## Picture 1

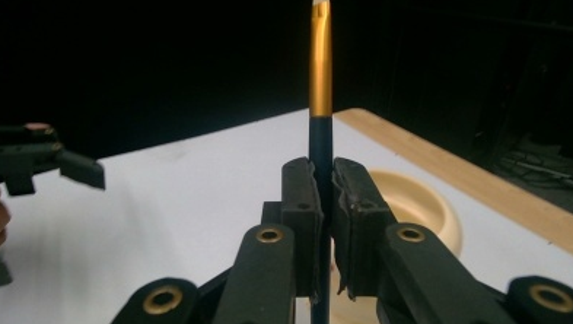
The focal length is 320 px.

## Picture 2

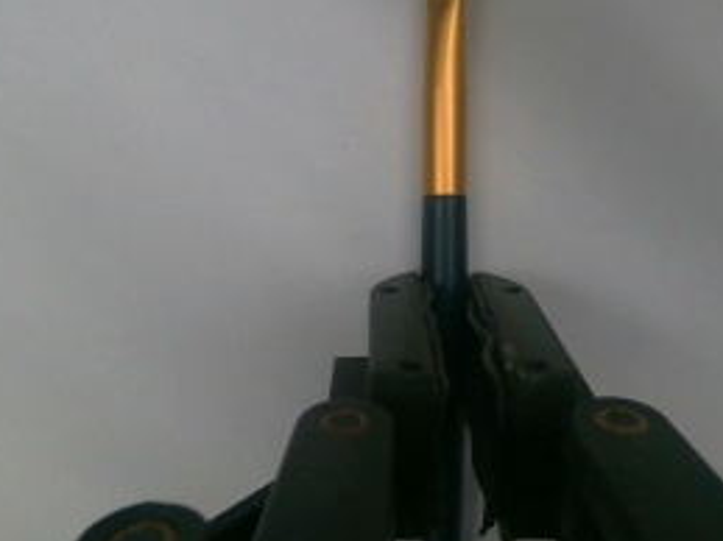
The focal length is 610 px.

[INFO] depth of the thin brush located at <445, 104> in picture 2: 10.5 cm.
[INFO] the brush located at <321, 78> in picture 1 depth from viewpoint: 8.8 cm.
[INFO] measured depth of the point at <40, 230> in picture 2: 11.9 cm.
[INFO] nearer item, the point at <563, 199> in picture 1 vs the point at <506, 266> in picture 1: The point at <506, 266> in picture 1.
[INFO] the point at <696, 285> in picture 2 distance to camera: 10.4 cm.
